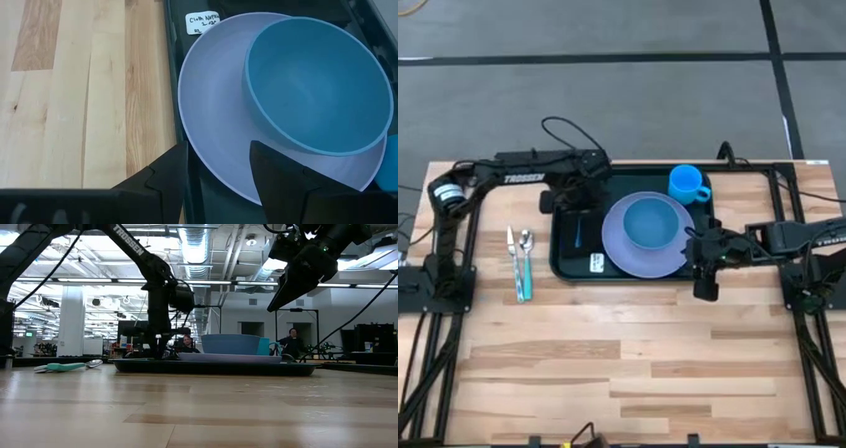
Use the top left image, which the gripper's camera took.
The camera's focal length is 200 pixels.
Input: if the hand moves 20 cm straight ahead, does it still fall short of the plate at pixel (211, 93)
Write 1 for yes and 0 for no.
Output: 0
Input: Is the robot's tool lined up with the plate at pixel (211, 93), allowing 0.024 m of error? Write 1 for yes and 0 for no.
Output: 1
